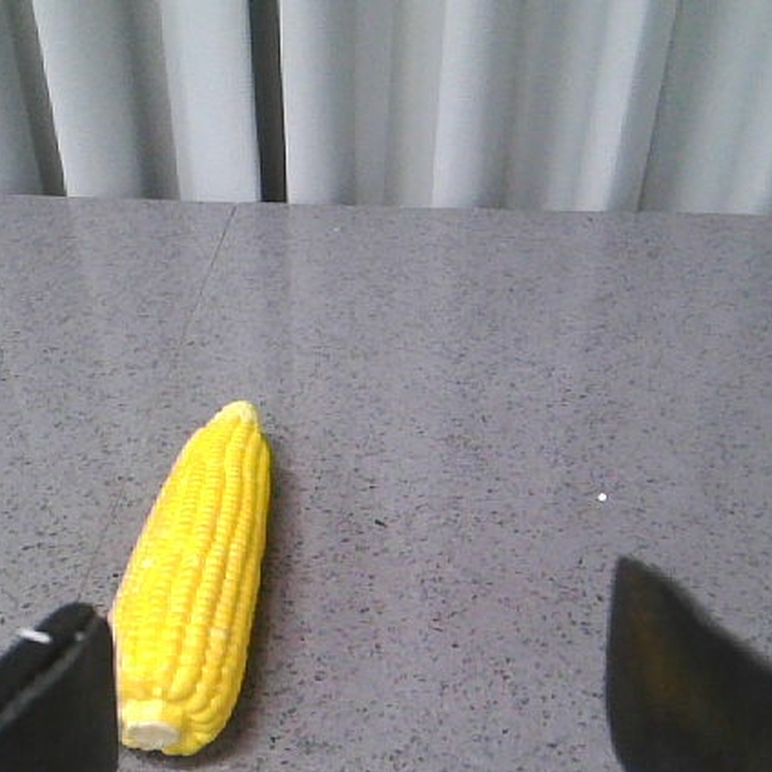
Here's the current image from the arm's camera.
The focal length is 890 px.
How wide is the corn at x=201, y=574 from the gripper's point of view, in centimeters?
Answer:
Probably around 4.9 cm.
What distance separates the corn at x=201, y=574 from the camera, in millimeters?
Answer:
Its depth is about 320 mm.
